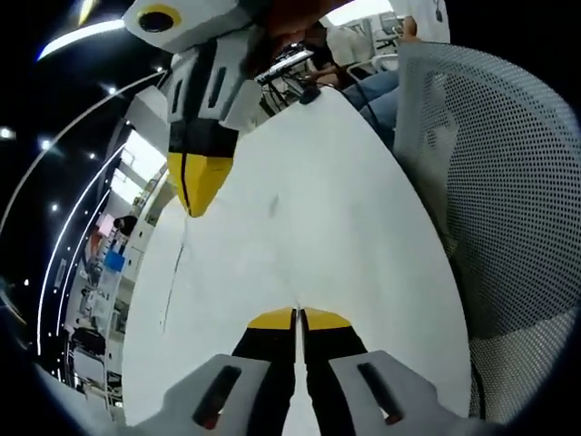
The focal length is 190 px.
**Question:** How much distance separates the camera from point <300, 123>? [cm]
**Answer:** About 50.7 centimeters.

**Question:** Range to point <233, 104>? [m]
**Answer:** I'd say 0.087 meters.

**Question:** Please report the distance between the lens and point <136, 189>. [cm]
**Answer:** 405.9 centimeters.

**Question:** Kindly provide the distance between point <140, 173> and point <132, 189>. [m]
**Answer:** Close to 0.585 meters.

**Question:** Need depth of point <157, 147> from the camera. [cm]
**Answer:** Estimated at 320.3 centimeters.

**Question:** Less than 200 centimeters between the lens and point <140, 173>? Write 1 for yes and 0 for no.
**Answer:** 0

